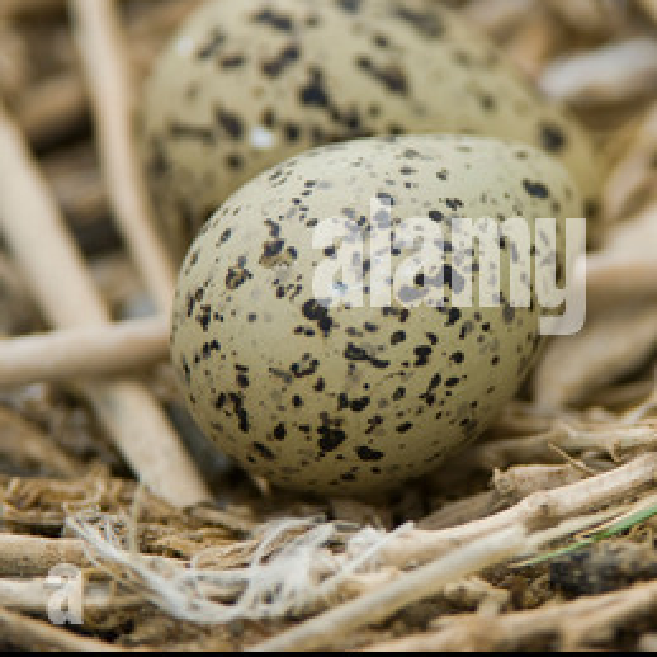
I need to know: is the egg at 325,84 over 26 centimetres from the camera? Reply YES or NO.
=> NO
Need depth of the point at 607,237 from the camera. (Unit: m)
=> The camera is 0.183 metres from the point at 607,237.
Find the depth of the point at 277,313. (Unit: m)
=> Roughly 0.141 metres from the viewpoint.
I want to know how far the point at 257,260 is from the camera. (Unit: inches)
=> About 5.6 inches.
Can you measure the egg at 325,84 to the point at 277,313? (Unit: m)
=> About 0.033 metres.
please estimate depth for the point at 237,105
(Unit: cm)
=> The camera is 16.5 centimetres from the point at 237,105.
